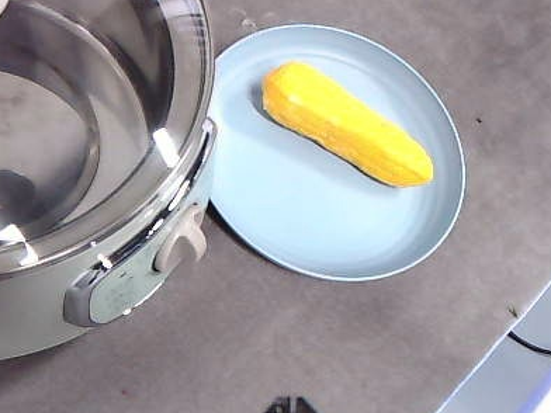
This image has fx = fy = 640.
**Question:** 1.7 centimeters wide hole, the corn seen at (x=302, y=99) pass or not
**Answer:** No.

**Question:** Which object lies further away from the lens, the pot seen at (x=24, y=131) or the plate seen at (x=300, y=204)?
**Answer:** plate

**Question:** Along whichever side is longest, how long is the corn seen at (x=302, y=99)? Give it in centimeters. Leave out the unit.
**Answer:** 13.4

